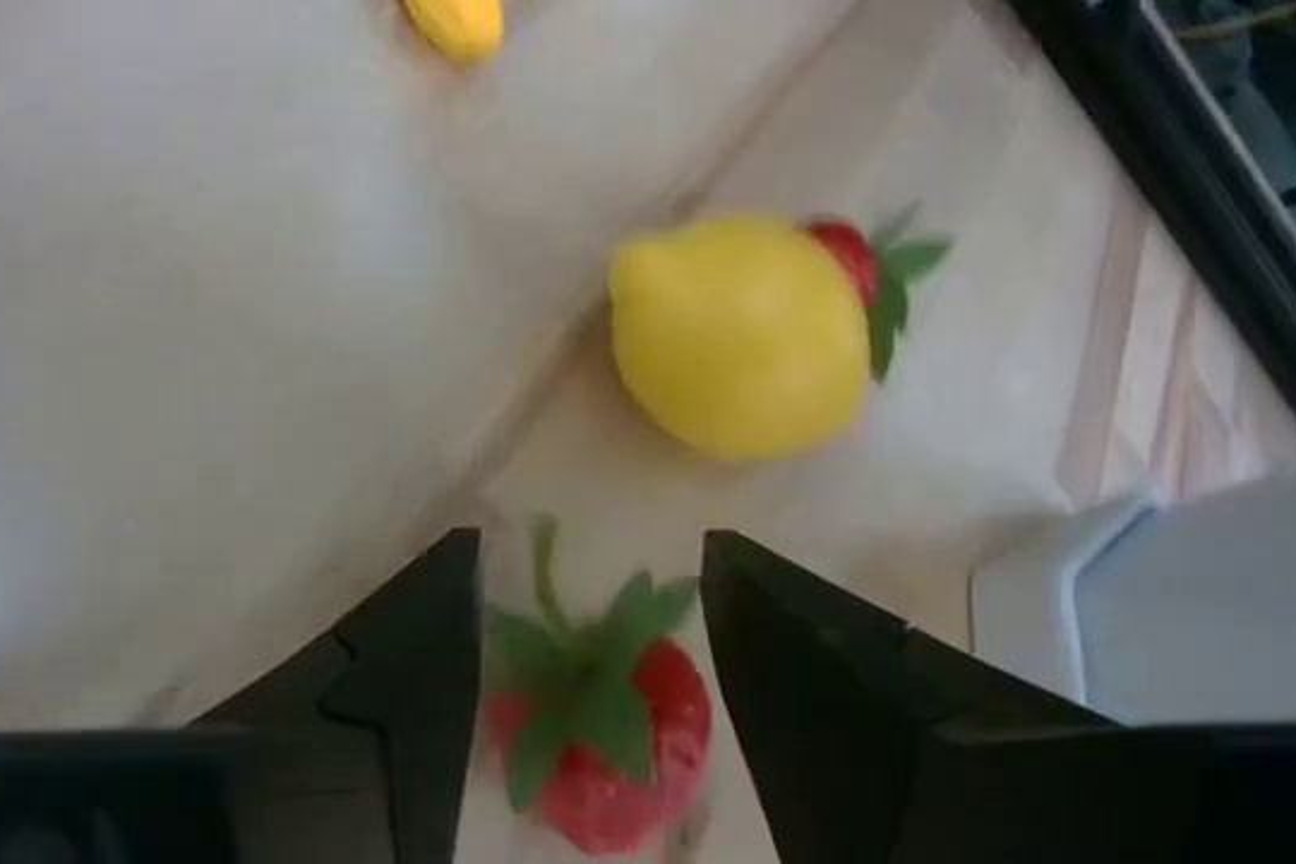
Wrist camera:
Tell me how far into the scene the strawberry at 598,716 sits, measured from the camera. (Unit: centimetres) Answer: 11.8 centimetres
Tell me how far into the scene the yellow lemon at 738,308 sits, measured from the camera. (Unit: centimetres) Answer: 13.2 centimetres
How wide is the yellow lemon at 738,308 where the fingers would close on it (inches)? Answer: 1.8 inches
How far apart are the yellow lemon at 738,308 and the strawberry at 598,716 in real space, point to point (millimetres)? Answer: 70 millimetres
